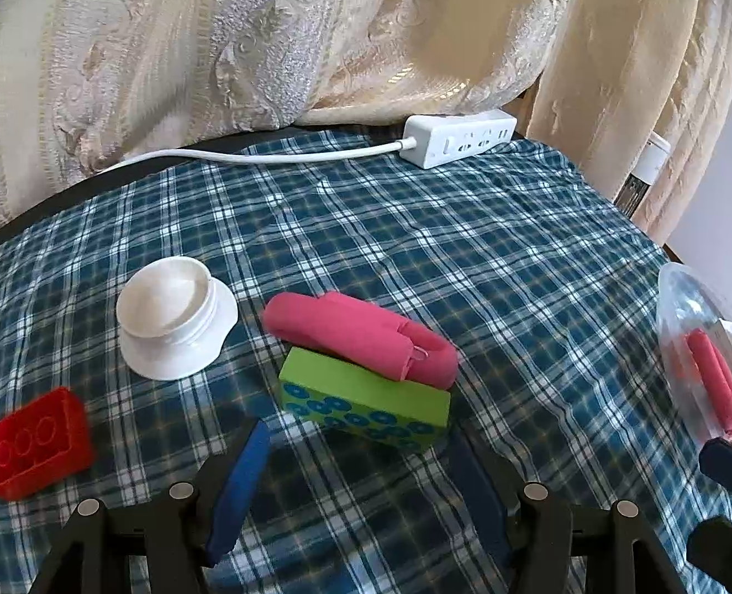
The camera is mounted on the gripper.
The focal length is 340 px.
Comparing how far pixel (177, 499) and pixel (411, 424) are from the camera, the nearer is pixel (177, 499).
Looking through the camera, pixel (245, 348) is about 0.15 metres away.
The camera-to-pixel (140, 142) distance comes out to 0.25 metres.
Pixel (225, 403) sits 0.13 metres from the camera.
